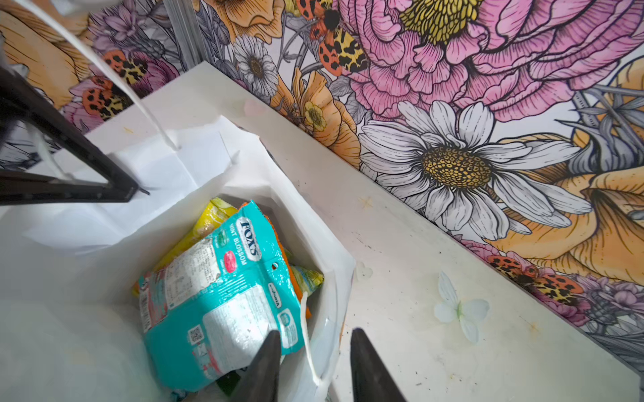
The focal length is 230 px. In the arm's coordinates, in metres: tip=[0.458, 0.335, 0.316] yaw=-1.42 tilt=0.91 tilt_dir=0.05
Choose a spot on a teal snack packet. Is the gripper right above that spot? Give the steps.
Teal snack packet: pixel (213, 302)
Going straight down, the gripper lands at: (293, 328)
Offset right in the image ≈ -0.079 m
Offset up in the image ≈ 0.022 m
Image right, in the arm's axes = (cos(yaw), sin(yaw)) = (cos(-1.42), sin(-1.42)) = (0.150, -0.989)
Image up, in the arm's axes = (-sin(yaw), cos(yaw)) = (0.989, 0.150)
Move = offset right · image right + offset up · image up = -0.079 · (0.150, -0.989) + 0.022 · (0.989, 0.150) = (0.010, 0.081) m
Goal = tip + move = (0.458, 0.335) + (0.010, 0.081) = (0.468, 0.416) m
Distance to move = √(0.010² + 0.081²) = 0.082 m
Lined up (within 0.02 m)? 0.082 ≥ 0.02, so no
